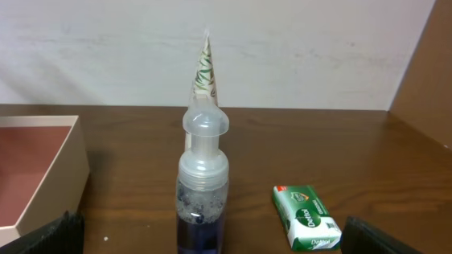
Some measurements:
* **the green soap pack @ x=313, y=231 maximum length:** 8.4 centimetres
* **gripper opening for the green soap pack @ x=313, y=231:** 5.4 centimetres
